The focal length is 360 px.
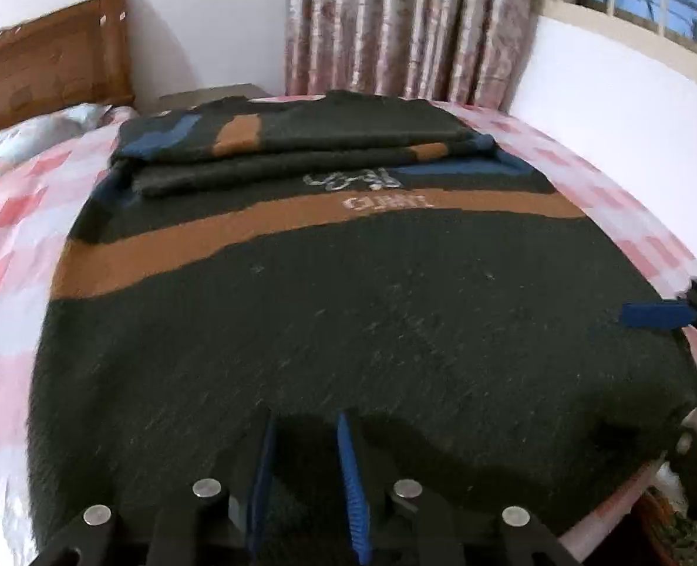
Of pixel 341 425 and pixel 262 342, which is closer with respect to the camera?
pixel 341 425

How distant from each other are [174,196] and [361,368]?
0.178 m

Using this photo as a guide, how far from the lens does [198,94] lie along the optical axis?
1429 millimetres

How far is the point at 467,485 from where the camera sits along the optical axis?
108mm

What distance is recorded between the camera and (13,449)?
0.309 ft

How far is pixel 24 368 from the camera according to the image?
0.410 feet

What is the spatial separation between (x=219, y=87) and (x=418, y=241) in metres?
1.781

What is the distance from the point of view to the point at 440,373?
14.0cm

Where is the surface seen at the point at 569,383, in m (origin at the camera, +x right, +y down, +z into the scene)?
(0.106, 0.043, 0.142)

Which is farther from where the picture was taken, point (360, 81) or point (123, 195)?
point (360, 81)

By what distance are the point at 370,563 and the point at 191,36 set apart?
191.6 cm

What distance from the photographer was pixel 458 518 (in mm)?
67

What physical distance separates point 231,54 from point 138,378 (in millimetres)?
1846

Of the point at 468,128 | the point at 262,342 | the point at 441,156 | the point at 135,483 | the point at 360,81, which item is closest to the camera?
the point at 135,483

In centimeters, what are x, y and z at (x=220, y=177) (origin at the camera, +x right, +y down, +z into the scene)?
(-8.8, -7.7, 23.7)

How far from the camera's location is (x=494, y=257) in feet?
0.674

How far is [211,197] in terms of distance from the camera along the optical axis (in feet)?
0.744

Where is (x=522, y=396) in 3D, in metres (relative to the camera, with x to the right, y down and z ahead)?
(0.075, 0.045, 0.135)

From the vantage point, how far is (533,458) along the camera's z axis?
4.56 inches

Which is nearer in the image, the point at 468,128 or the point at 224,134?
the point at 224,134

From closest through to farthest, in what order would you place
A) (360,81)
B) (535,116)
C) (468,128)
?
(468,128) < (535,116) < (360,81)

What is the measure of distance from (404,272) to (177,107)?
150.9 cm

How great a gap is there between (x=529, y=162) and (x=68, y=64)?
1.783m
